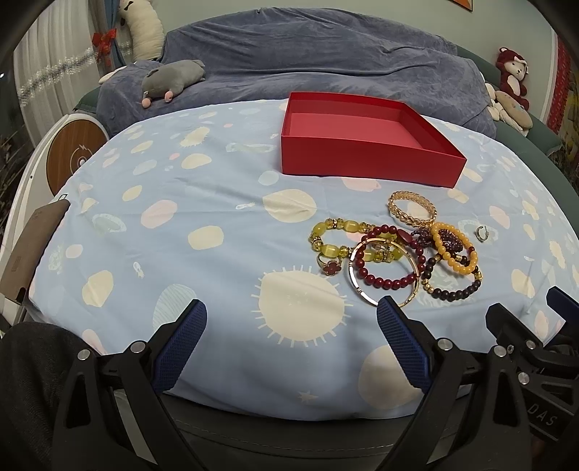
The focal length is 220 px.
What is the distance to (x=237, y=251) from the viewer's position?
0.606 feet

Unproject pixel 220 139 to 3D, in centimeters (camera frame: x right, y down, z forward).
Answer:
(-11.5, -15.9, 33.3)

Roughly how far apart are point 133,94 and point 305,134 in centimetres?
111.9

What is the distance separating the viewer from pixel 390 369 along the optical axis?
0.383ft

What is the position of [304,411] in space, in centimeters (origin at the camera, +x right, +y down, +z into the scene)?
(0.9, 10.9, 10.6)

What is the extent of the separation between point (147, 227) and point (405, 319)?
0.795ft

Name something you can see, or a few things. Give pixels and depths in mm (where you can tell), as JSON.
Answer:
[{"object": "red box", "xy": [366, 141], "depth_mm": 215}, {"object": "gold bangle", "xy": [383, 272]}]

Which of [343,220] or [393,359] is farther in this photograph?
[343,220]

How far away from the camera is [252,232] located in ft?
0.653

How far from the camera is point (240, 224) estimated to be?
0.674 ft

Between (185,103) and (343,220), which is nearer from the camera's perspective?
(343,220)

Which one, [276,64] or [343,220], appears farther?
[276,64]

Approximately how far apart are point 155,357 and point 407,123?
488 millimetres

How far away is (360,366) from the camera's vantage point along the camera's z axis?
12.1cm

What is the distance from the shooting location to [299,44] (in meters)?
0.942

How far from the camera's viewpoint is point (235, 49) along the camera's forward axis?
0.983 meters

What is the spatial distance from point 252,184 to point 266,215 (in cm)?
5.3

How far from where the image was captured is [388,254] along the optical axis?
0.174 metres
